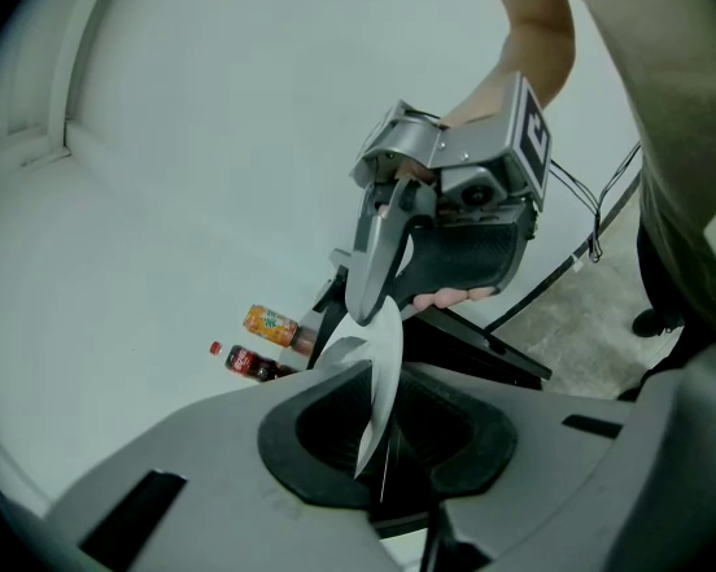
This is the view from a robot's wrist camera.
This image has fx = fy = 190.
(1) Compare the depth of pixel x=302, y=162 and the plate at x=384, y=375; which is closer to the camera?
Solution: The plate at x=384, y=375
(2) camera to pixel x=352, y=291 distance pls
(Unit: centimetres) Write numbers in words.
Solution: Fourteen centimetres
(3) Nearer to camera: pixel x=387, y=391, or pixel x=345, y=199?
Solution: Pixel x=387, y=391
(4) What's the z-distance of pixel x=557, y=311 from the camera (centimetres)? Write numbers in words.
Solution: Sixty-nine centimetres
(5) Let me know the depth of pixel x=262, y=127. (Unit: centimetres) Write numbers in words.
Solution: Forty-four centimetres
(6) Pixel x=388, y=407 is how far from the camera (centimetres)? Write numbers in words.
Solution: Nine centimetres
